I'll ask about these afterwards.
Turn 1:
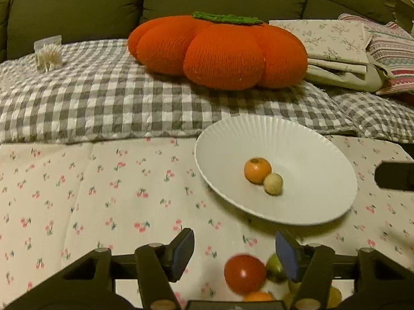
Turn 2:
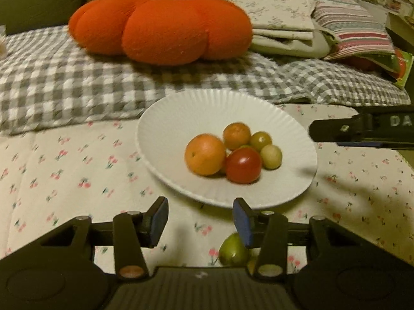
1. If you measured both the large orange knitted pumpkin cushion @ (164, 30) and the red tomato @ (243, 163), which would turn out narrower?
the red tomato
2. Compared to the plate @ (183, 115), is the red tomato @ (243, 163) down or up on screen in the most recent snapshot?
down
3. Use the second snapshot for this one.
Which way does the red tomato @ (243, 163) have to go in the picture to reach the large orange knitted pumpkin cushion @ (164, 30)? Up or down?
up
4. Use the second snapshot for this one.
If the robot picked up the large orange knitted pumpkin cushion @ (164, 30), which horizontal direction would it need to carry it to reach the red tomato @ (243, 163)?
right
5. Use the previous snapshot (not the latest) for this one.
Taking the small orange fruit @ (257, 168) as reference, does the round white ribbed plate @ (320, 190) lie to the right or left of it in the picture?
right
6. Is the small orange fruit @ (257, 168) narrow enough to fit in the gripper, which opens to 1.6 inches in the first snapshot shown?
yes
